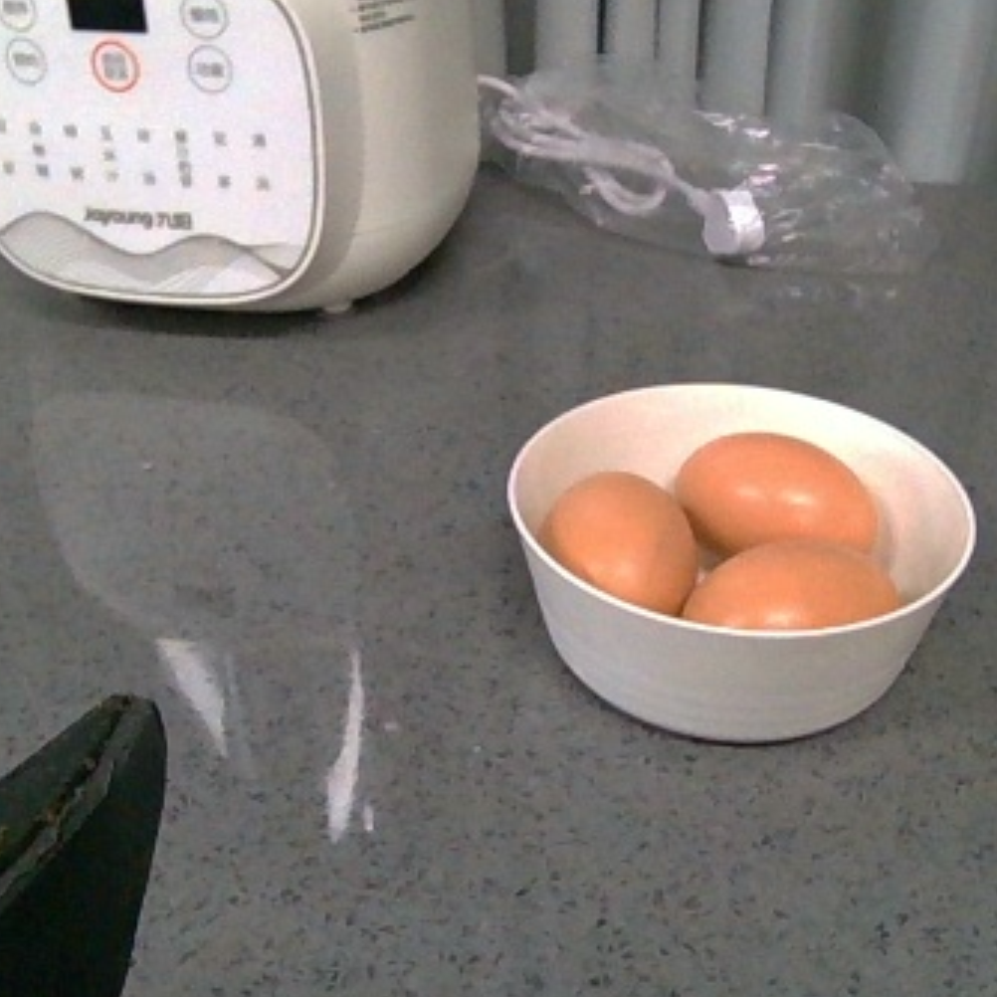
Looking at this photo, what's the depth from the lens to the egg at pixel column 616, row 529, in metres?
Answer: 0.303 m
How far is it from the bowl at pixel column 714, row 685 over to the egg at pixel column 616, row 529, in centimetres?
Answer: 4.9 cm
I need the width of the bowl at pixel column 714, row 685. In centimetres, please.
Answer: 10.7 cm
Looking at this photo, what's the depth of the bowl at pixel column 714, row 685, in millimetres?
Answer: 275 mm
